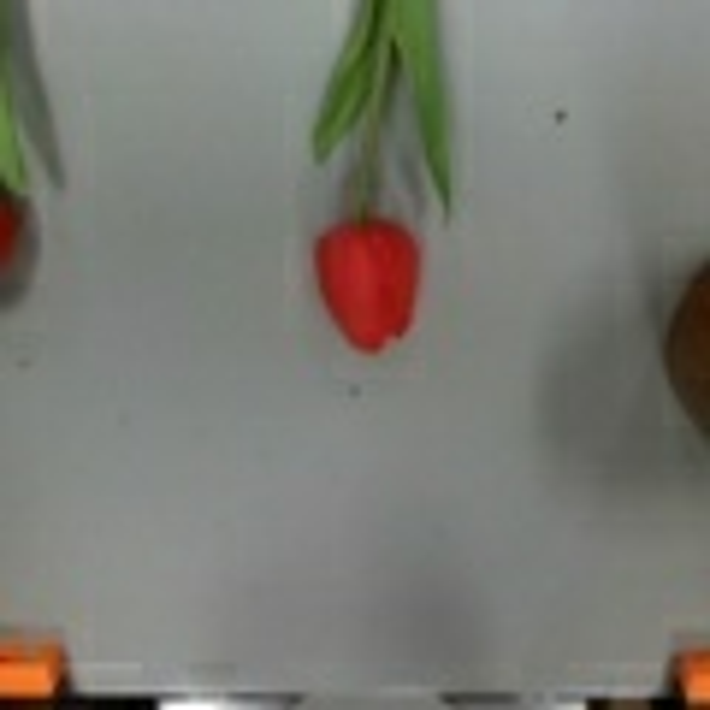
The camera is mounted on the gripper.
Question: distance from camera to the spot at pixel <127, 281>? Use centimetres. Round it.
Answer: 32

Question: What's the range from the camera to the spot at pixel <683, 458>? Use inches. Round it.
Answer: 14

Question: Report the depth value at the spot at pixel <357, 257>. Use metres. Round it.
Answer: 0.29

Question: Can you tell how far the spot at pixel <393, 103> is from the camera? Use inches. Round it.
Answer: 12

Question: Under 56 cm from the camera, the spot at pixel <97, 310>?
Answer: Yes.

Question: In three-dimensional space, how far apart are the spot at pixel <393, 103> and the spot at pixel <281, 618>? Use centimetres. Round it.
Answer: 21

